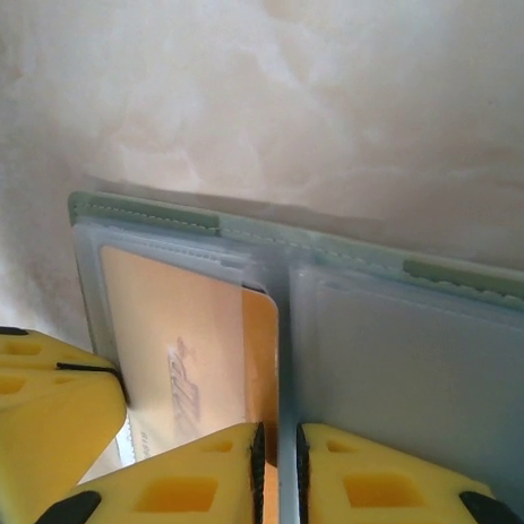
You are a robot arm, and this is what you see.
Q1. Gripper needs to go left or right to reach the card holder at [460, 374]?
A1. Right.

